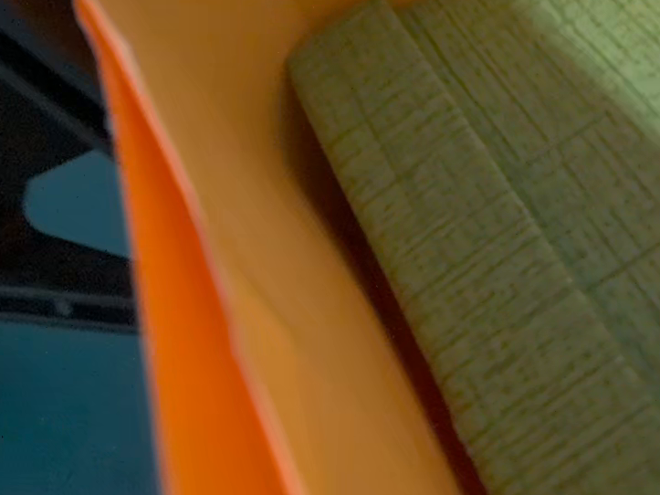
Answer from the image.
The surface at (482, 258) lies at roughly 9.7 centimeters from the camera.
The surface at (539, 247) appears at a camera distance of 9.3 centimeters.
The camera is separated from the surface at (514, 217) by 9.6 centimeters.
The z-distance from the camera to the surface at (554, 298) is 9.0 centimeters.
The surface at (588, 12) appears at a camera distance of 10.8 centimeters.
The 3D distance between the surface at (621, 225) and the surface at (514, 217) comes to 1.7 centimeters.
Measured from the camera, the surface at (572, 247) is 9.4 centimeters away.
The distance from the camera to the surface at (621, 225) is 9.2 centimeters.
